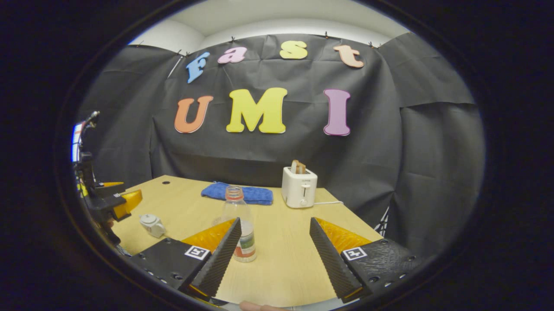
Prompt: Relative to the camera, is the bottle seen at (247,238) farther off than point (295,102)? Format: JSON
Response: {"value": false}

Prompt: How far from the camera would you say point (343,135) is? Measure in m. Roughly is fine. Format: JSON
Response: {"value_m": 0.69}

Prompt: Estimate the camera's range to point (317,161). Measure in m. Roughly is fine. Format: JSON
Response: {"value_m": 0.76}

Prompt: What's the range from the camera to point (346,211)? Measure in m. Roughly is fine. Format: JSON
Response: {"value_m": 0.52}

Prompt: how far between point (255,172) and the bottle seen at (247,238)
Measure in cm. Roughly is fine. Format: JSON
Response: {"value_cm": 58}

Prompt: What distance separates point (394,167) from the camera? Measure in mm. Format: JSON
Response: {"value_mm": 605}

